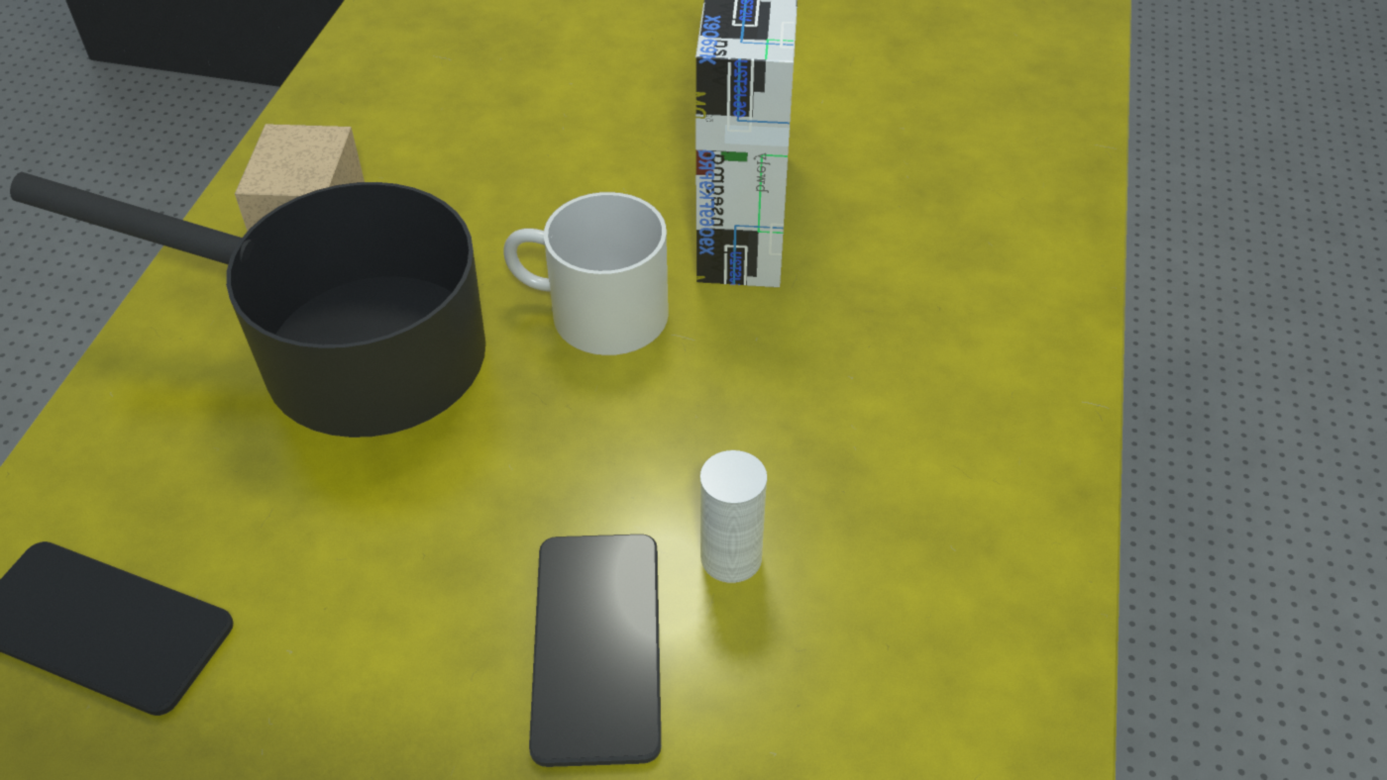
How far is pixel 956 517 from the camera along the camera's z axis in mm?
891

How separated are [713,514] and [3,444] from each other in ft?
4.475

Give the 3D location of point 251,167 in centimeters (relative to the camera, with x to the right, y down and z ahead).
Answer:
(-34.4, -17.3, 103.0)

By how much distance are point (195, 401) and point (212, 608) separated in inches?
7.51

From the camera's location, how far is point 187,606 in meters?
0.837

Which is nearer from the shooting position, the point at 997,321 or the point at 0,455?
the point at 997,321

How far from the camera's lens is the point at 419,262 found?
3.371ft

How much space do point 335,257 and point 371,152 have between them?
0.172 metres

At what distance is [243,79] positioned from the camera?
2.333 metres

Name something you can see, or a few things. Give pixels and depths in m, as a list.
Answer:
- box [742,139]: 0.934 m
- cylinder [732,515]: 0.802 m

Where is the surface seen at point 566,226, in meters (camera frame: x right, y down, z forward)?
(-0.095, -0.123, 0.990)

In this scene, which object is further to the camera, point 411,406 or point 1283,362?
point 1283,362

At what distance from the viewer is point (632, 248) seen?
3.354 ft

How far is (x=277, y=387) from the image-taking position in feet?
3.038

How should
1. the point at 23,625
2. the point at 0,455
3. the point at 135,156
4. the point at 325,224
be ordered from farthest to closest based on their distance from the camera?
the point at 135,156
the point at 0,455
the point at 325,224
the point at 23,625

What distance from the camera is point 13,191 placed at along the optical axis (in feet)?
3.073

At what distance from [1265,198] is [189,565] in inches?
71.52

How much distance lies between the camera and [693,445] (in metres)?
0.933
